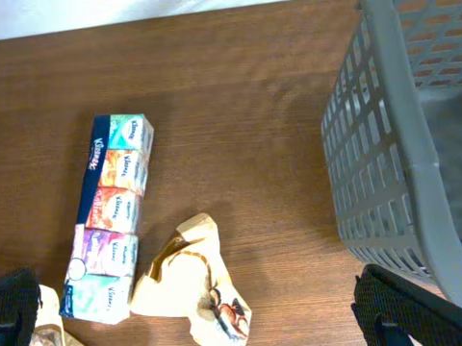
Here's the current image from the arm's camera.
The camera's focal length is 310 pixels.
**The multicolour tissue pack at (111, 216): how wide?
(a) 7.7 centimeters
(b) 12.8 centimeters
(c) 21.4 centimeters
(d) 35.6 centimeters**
(a) 7.7 centimeters

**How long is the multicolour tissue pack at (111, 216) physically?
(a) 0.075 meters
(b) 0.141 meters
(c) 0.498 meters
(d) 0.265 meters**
(d) 0.265 meters

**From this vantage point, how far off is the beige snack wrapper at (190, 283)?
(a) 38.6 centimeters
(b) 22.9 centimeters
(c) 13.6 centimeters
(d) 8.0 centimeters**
(a) 38.6 centimeters

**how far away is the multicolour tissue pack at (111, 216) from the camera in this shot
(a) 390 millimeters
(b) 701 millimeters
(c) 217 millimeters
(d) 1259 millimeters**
(a) 390 millimeters

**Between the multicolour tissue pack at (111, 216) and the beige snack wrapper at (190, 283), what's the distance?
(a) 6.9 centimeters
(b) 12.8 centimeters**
(b) 12.8 centimeters

